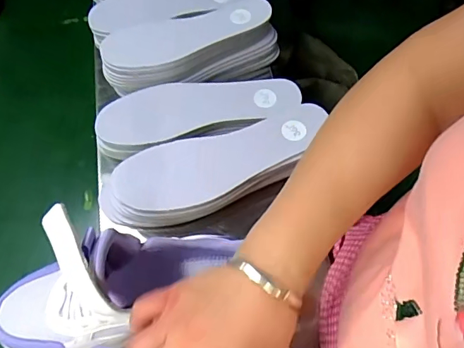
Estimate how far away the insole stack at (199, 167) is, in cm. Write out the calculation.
Edge pixels: (99, 195), (317, 131)
Physical size: about 24.1 cm
Size in the image = sqrt((317 - 99)^2 + (195 - 131)^2) = 227 px
Focal length: about 450 px
Distance from the camera = focal length * physical size / size in the image = 450 * 24.1 / 227 = 47.8 cm
